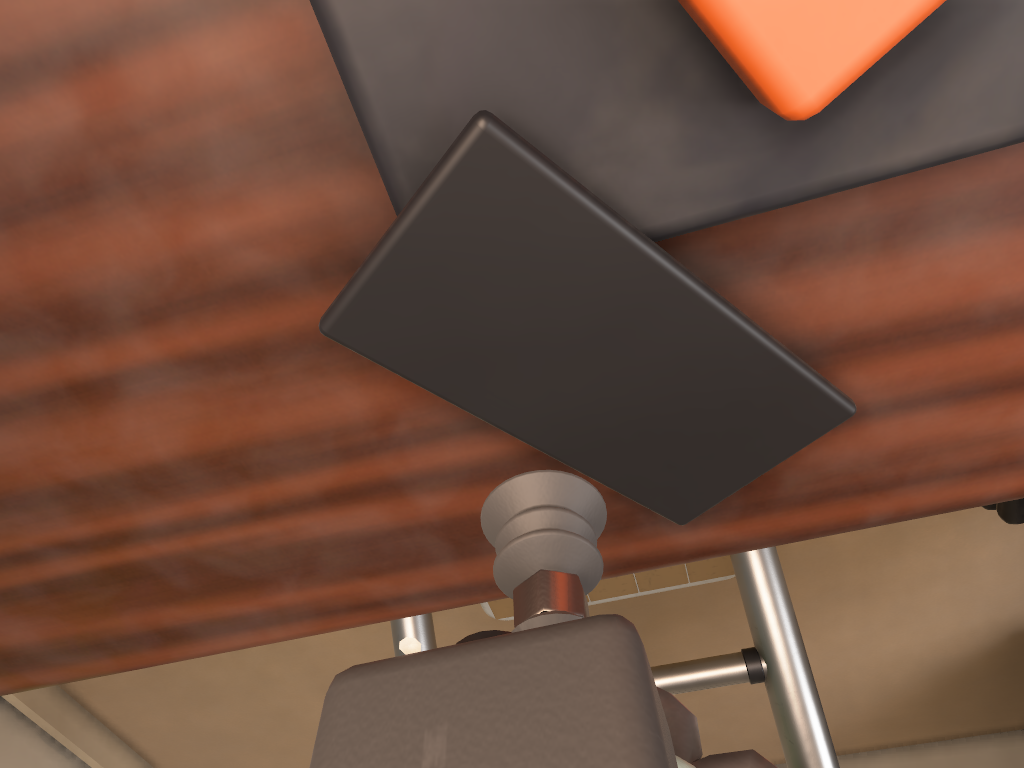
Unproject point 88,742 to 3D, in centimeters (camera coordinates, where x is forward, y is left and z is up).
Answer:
(174.4, 110.1, -93.2)

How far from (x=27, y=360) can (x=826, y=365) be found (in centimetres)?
34.1

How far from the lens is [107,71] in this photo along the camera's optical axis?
0.731ft

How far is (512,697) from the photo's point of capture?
5.9 centimetres

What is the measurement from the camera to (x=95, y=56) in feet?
0.723

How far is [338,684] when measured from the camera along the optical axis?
0.065m

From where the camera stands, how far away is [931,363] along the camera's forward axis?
0.287 metres

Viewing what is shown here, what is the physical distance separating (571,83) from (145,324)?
0.196 meters

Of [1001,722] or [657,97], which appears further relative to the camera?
[1001,722]

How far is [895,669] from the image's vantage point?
1.659 metres

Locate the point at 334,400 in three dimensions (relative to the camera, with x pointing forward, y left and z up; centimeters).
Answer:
(29.8, 7.9, -0.7)

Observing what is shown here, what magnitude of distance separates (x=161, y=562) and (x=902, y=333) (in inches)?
14.78

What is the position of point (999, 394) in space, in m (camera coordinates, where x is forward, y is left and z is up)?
(0.296, -0.215, -0.005)

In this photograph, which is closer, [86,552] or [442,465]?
[442,465]

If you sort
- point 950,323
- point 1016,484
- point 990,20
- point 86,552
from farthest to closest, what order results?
point 86,552 → point 1016,484 → point 950,323 → point 990,20

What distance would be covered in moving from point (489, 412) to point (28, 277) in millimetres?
189

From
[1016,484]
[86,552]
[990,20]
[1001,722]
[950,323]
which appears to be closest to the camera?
[990,20]

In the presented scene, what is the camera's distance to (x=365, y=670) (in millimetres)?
66

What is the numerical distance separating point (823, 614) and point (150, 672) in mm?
1630

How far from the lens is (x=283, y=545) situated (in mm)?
349

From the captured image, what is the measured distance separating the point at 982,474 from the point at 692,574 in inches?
38.92

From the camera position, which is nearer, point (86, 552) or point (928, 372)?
point (928, 372)

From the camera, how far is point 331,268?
26.2cm
